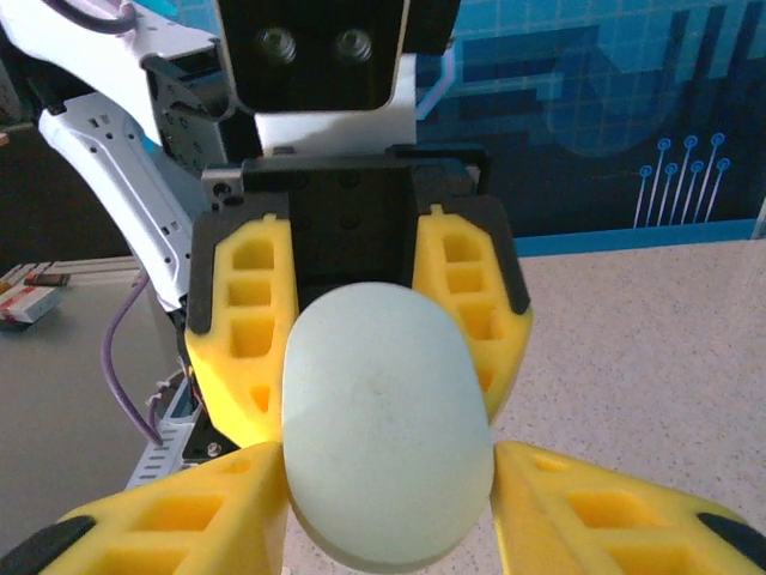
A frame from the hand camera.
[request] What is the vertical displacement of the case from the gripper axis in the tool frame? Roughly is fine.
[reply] 14 millimetres up
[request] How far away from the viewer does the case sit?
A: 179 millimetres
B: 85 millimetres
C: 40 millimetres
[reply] B: 85 millimetres
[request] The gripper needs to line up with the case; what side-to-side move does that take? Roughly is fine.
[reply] 1 millimetre to the left
